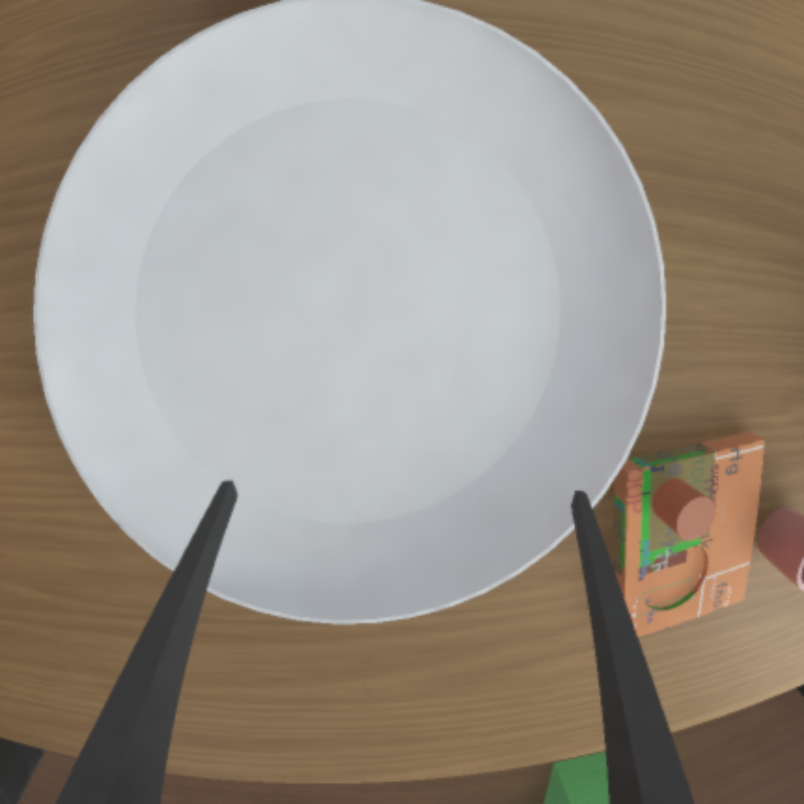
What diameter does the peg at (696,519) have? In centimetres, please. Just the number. 2
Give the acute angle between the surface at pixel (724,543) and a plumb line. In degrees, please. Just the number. 90
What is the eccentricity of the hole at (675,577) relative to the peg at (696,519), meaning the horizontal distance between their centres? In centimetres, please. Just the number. 4
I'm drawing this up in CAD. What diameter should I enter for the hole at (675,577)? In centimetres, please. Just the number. 4
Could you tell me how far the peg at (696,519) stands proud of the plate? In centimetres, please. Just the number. 2
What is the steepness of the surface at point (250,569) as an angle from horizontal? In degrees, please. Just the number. 33
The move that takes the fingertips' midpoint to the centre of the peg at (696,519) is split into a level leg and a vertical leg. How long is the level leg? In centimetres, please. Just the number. 12
